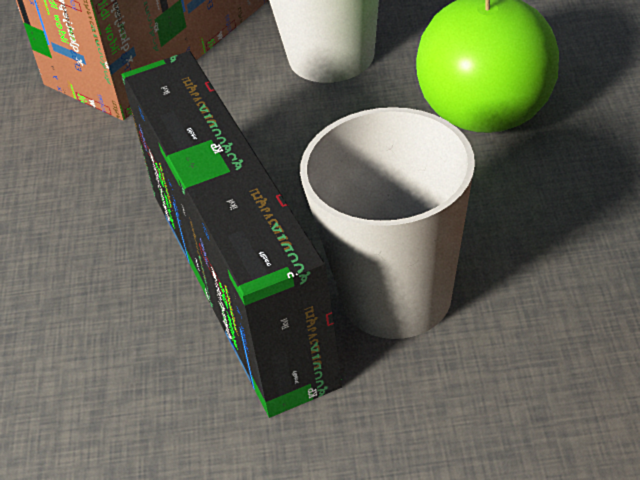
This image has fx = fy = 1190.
Question: Checking: how far is the box at column 236, row 234 from my camera right now? No need to be exact.
Answer: 52 cm

Question: Checking: how far is the cup at column 384, row 184 from my camera right now? No need to be exact.
Answer: 58 cm

Question: Checking: how far is point column 75, row 286 from my camera right now? No need to be exact.
Answer: 62 cm

Question: Checking: how far is point column 136, row 42 from my camera right now? No need to be exact.
Answer: 70 cm

Question: Checking: how far is point column 495, row 135 from my camera right now? No need to be exact.
Answer: 68 cm

